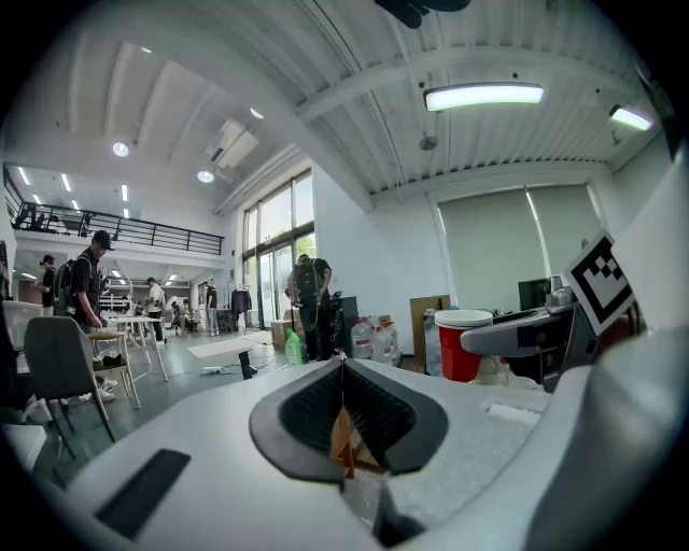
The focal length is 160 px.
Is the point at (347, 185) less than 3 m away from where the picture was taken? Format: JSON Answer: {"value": true}
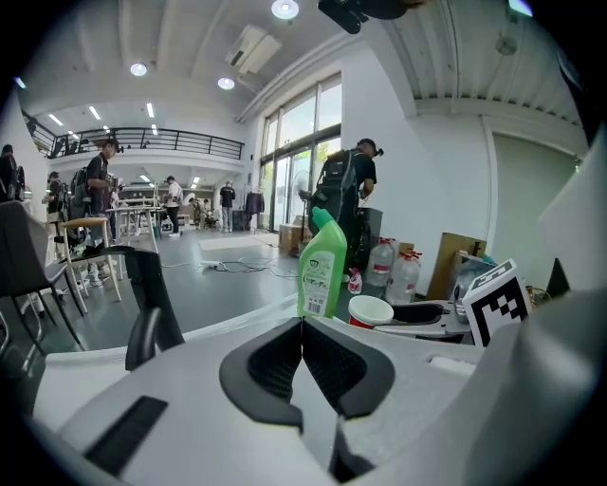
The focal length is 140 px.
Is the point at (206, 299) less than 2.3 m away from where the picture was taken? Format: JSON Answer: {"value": true}
